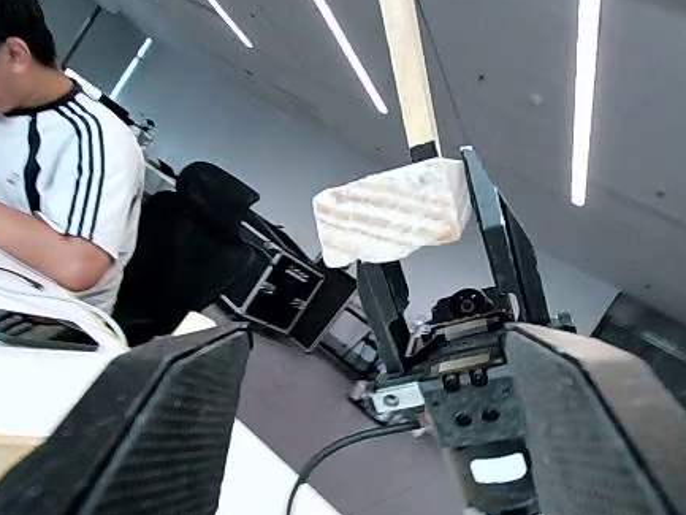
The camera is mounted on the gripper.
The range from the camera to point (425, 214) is 15.2cm.
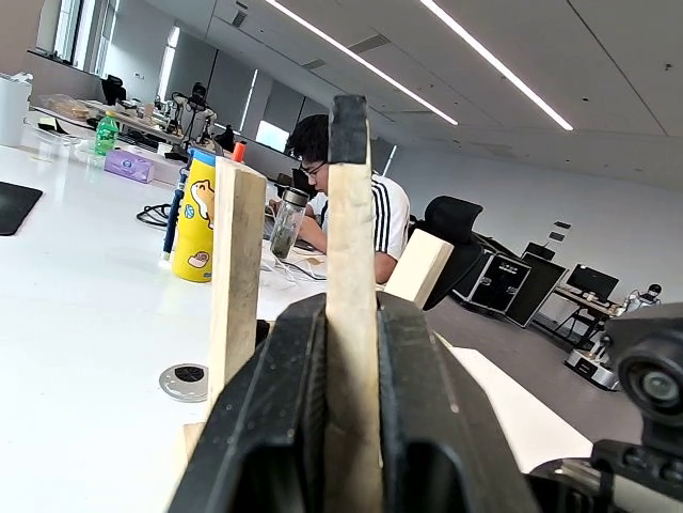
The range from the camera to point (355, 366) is 7.2cm.
